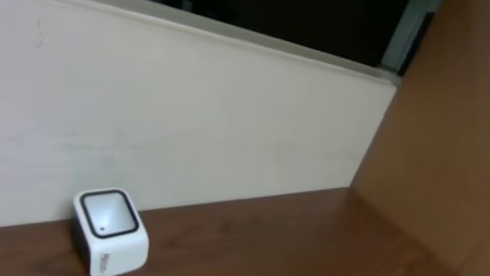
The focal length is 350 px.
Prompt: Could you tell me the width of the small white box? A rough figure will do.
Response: about 101 mm

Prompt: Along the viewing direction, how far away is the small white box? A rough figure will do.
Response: about 511 mm

